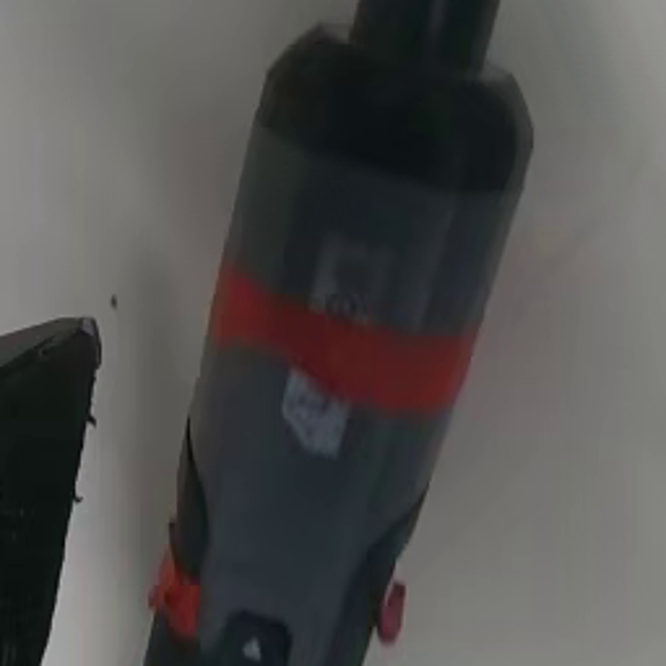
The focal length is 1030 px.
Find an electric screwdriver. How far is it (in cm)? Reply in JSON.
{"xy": [386, 154], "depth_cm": 10.6}
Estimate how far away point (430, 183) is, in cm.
10.7
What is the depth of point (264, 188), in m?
0.114
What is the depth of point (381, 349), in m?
0.114
